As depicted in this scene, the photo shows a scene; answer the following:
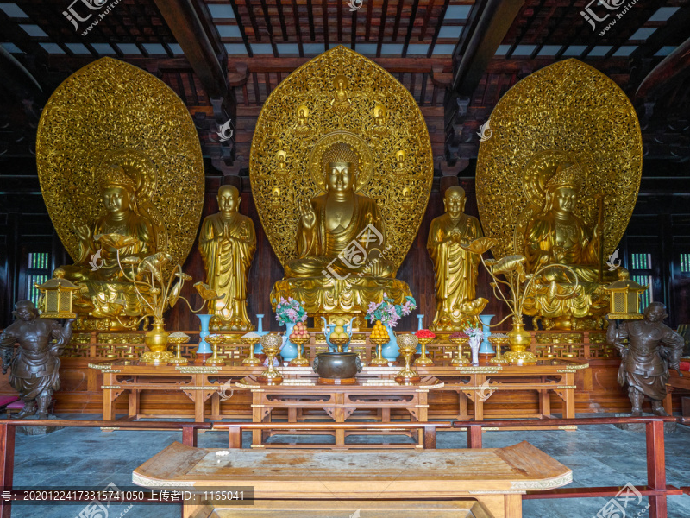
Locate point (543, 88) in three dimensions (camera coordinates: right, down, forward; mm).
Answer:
(2362, -2023, 6386)

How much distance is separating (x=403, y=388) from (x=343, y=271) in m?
2.98

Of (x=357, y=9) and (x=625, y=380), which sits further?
(x=357, y=9)

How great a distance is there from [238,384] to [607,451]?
243cm

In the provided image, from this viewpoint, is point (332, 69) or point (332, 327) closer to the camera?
point (332, 327)

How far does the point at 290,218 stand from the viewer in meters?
6.69

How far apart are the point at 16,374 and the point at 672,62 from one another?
6484 millimetres

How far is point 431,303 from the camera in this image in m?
7.25

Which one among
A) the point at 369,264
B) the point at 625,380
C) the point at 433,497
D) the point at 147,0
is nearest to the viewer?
the point at 433,497

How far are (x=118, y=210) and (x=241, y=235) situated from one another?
143 cm

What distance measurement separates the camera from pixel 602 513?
2.47 m

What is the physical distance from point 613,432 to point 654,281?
174 inches

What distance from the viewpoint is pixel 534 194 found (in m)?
6.53

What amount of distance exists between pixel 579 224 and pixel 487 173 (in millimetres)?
1234

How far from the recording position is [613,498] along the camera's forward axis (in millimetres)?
2577

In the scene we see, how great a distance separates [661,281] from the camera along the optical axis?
7.49 m

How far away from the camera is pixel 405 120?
6.61m

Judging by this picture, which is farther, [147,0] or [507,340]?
[147,0]

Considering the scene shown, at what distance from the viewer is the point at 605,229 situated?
6.32m

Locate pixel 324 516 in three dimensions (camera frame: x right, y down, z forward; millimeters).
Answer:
(-59, 758, 1597)

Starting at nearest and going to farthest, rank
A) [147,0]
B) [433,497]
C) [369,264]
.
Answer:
[433,497] < [147,0] < [369,264]

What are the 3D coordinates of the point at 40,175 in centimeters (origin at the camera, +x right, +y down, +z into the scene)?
(-339, -93, 611)

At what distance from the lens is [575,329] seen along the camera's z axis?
5.79m
